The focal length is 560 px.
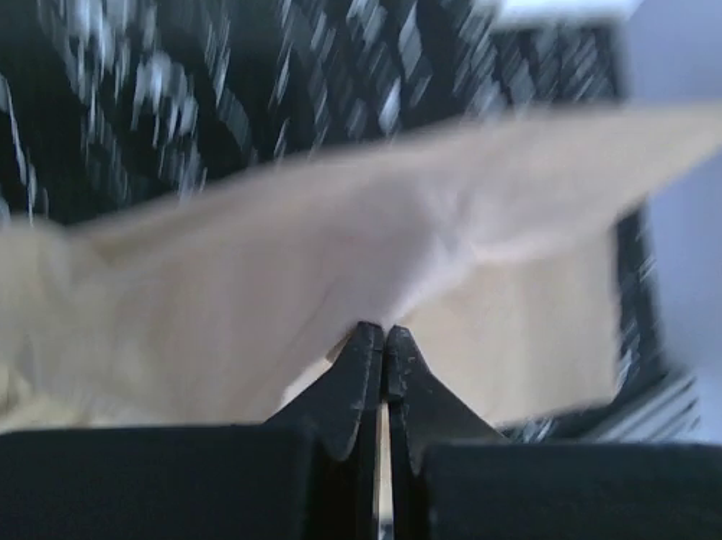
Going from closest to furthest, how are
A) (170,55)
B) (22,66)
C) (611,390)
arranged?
(22,66) → (170,55) → (611,390)

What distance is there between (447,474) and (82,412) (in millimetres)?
358

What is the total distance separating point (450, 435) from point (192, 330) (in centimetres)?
32.2

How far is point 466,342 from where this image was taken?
539mm

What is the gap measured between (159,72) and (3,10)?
0.09m

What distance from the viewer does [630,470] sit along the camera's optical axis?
0.03 metres

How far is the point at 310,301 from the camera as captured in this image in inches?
15.90

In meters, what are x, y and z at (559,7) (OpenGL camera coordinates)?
(0.221, 0.292, -0.606)

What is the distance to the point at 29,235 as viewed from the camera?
34.1 centimetres

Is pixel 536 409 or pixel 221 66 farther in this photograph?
pixel 536 409

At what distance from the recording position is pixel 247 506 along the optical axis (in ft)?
0.10

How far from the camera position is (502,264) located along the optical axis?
56.6 centimetres

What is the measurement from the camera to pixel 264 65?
0.43m

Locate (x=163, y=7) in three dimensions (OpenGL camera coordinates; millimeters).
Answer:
(-137, 182, -394)

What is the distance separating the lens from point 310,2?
460 millimetres

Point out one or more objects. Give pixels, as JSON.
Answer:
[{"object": "cloth", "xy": [363, 232]}]

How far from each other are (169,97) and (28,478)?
402 millimetres

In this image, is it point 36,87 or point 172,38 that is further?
point 172,38
